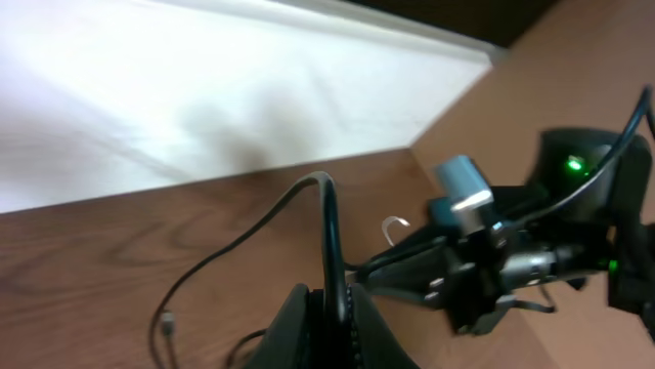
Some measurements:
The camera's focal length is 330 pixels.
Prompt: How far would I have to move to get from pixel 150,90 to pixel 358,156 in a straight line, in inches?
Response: 24.6 inches

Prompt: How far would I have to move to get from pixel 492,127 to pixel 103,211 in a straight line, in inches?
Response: 36.0 inches

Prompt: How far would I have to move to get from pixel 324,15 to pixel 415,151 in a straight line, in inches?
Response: 28.4 inches

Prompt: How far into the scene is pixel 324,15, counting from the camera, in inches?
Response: 17.8 inches

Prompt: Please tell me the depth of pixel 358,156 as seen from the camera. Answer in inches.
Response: 37.5 inches

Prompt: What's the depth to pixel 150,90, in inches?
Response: 16.0 inches

